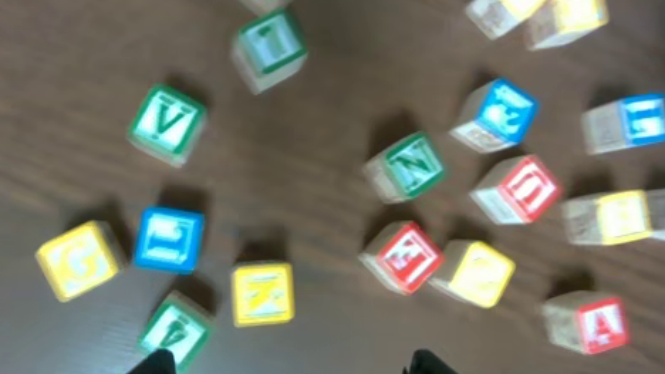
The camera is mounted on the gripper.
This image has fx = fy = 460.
### pixel (230, 161) vs pixel (523, 83), which is further away
Pixel (523, 83)

### Along the viewing direction, how far away is pixel (175, 108), in mm? A rough figure will do.
239 millimeters

### Compute the norm of the vector from pixel (523, 83) to pixel (529, 266). (Unit: mm) A rough figure will do.
122 millimeters

